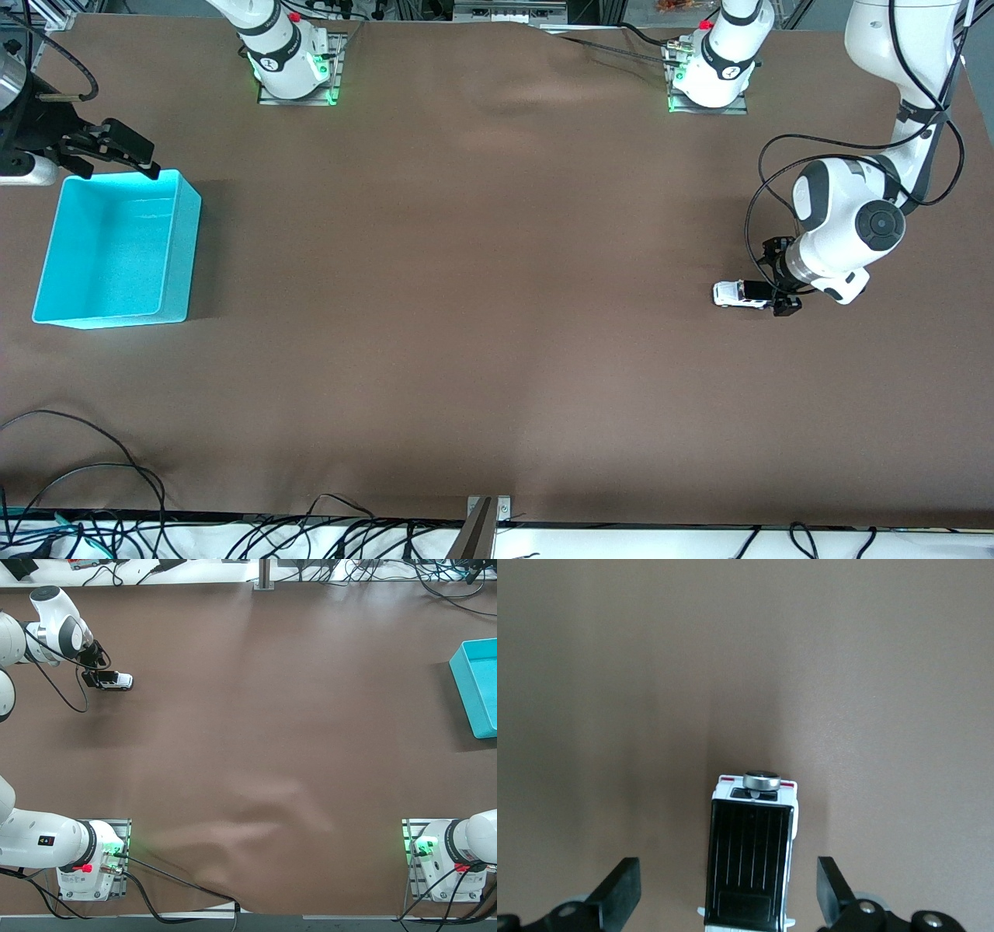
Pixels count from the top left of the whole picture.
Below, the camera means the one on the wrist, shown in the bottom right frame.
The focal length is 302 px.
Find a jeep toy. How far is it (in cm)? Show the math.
Location: (750, 863)
Endpoints: (708, 850), (792, 854)
Apparent size = sqrt((792 - 708)^2 + (854 - 850)^2) = 84 px
Real size ≈ 4.2 cm
Distance from the camera = focal length * real size / apparent size = 302 * 4.2 / 84 = 15.1 cm
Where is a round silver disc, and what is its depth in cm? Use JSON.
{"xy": [761, 781], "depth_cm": 15.9}
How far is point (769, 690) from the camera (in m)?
0.19
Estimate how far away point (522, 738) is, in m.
0.21
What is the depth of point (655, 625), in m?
0.20
